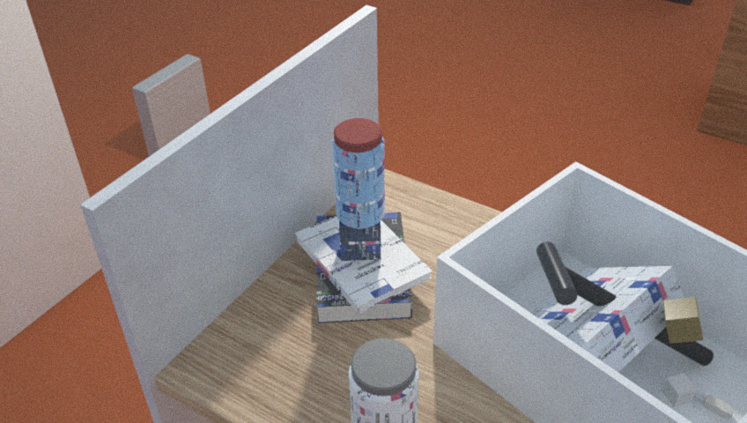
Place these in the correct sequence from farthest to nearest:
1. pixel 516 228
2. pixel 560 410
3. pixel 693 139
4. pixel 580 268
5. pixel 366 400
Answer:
pixel 693 139, pixel 580 268, pixel 516 228, pixel 560 410, pixel 366 400

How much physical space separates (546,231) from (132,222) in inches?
23.89

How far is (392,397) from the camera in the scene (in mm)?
883

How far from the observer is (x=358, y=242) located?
3.770ft

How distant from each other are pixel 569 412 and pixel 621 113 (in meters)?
2.326

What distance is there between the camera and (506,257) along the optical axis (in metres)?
1.125

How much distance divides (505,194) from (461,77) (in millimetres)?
795

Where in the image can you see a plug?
[714,404]

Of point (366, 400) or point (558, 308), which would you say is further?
point (558, 308)

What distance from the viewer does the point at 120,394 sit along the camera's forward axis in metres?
2.054

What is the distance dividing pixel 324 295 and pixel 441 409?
24.2 cm

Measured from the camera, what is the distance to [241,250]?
1154 mm

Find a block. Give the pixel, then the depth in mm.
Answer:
(678, 389), 1006 mm

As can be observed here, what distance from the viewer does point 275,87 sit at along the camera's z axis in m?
1.087

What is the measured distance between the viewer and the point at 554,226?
3.904 feet

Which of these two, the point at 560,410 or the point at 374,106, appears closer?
the point at 560,410

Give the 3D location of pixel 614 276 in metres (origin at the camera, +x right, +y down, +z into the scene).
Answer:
(0.336, 0.090, 1.078)

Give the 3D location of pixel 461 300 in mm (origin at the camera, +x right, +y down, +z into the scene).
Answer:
(114, 117, 1008)

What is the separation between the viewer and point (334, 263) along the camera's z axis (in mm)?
1168
